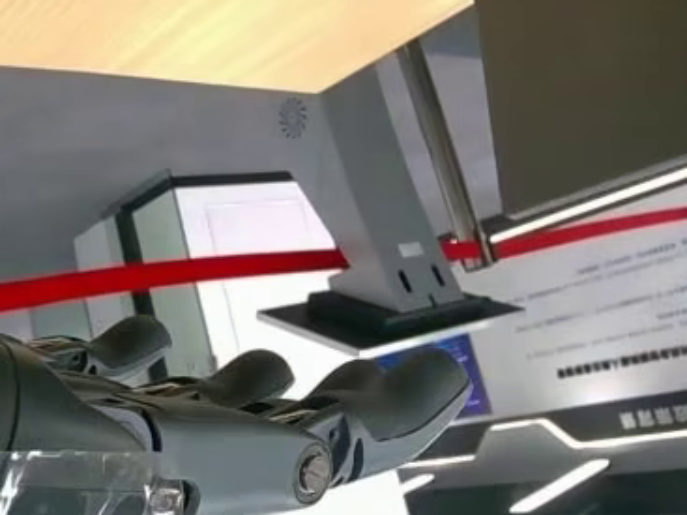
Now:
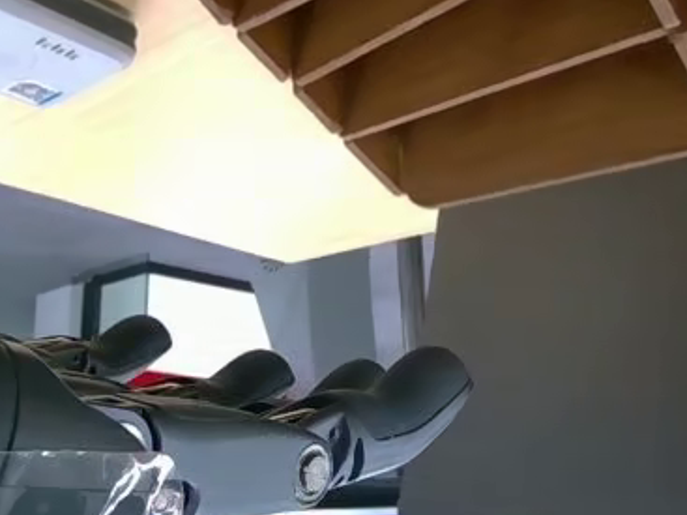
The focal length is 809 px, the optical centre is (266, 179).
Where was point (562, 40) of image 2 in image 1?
out of view
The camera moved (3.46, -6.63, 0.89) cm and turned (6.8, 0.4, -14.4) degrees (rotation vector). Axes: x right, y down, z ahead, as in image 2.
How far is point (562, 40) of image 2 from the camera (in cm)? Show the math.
Match in image 1: out of view, so can't triangulate
Depth by eye ≈ 21.5 cm
